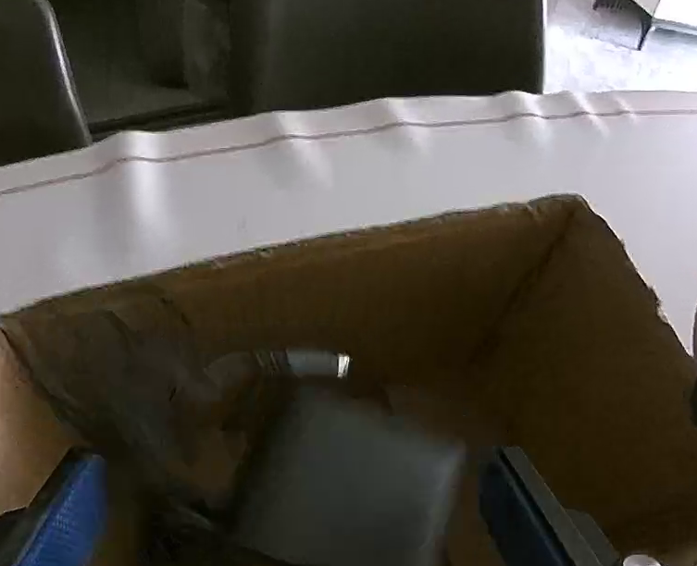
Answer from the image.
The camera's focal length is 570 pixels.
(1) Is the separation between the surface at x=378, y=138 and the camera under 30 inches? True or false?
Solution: true
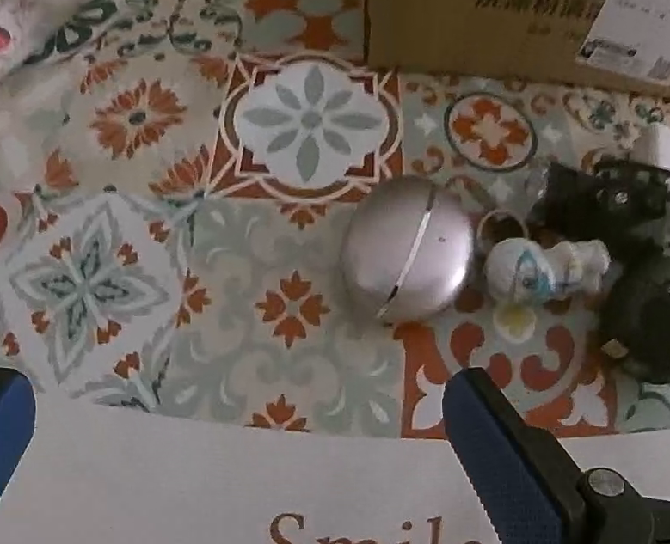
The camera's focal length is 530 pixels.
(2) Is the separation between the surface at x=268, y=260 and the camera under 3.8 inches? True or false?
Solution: false
